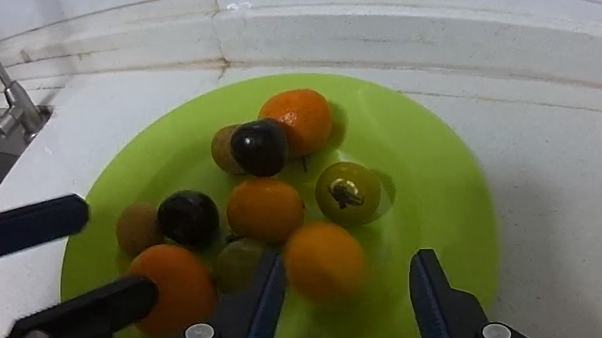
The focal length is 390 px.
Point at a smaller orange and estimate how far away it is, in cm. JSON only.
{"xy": [325, 270], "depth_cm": 14.3}
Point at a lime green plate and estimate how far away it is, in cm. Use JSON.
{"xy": [430, 165], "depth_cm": 18.6}
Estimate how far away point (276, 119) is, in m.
0.18
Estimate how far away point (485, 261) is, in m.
0.14
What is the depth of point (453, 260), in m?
0.15
